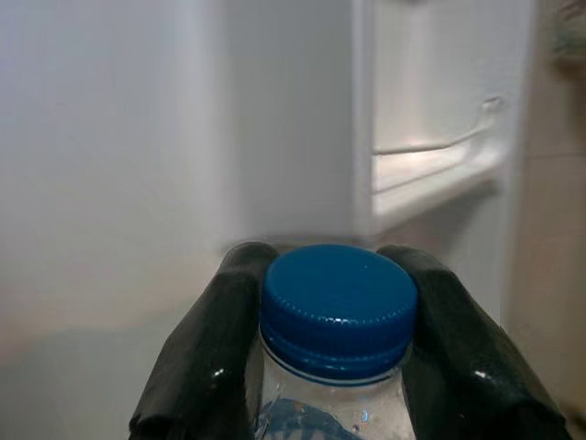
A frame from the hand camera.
### If I drew a straight line from point (x=295, y=312) to the blue cap at (x=337, y=309), how long would it be (cm)? Number only.
0.7

### need distance point (x=469, y=321) to point (x=483, y=319)
(in cm) Number only.
0.3

### Can you tell how far the blue cap at (x=337, y=309) is from the camera (cm)? Number only.
6.4

### From the camera, how far is point (x=483, y=319) (cm)? Number only.
6.4

### Please report the distance between the lens and point (x=426, y=262). (in cm) Number only.
7.9

### Depth to point (x=422, y=345), please. (in cm) Number only.
6.5

